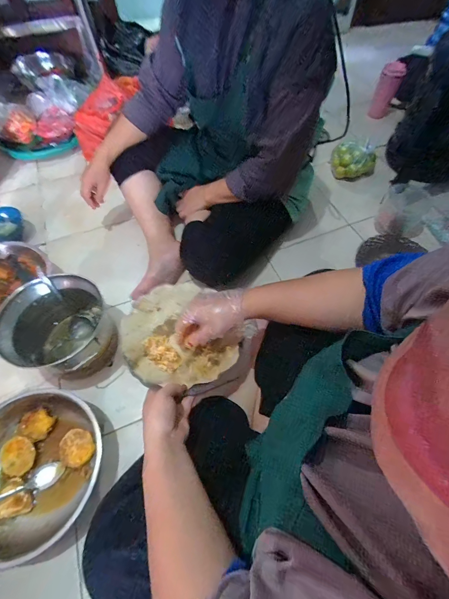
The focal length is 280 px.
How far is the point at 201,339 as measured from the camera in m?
0.479

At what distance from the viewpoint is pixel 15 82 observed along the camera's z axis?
1.156 metres

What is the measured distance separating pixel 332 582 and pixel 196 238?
66.1cm

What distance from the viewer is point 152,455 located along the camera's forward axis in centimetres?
36.2

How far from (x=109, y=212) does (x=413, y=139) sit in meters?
1.102

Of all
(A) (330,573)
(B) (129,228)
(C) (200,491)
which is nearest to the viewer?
(A) (330,573)

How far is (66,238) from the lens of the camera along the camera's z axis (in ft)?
2.836

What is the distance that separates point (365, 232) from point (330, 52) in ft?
1.687

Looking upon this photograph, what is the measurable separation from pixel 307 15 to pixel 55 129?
1035 mm

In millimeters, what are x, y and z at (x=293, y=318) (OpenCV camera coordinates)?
(110, 30, 441)

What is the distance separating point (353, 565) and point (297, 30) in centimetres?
67.7

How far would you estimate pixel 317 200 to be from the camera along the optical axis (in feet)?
2.777

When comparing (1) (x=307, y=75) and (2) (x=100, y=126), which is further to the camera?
(2) (x=100, y=126)

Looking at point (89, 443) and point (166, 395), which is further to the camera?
point (89, 443)

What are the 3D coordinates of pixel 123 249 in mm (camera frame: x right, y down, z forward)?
(-304, -153, 838)

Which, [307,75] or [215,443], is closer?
[215,443]

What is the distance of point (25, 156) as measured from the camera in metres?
1.033

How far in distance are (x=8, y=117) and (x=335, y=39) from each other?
45.82 inches

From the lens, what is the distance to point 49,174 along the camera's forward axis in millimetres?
1013

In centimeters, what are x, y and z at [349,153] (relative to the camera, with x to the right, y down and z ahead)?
(43.4, -50.5, 94.0)

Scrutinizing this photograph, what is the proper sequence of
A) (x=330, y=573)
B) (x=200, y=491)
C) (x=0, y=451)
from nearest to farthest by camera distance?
(x=330, y=573)
(x=200, y=491)
(x=0, y=451)

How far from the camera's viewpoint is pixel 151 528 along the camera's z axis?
32.0 cm

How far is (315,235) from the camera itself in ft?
2.719
